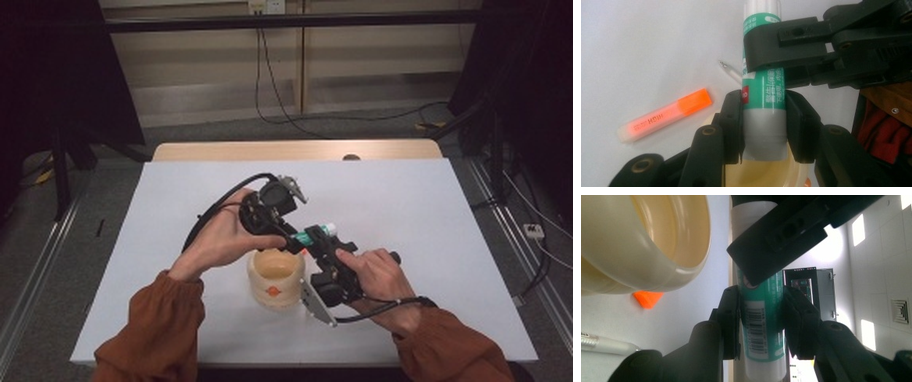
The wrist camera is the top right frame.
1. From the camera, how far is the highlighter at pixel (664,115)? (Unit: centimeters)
It's roughly 21.6 centimeters from the lens.
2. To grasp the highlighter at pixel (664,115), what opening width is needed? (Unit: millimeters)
I'd estimate 23 millimeters.
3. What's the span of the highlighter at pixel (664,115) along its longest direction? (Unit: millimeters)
I'd put the highlighter at pixel (664,115) at 122 millimeters.
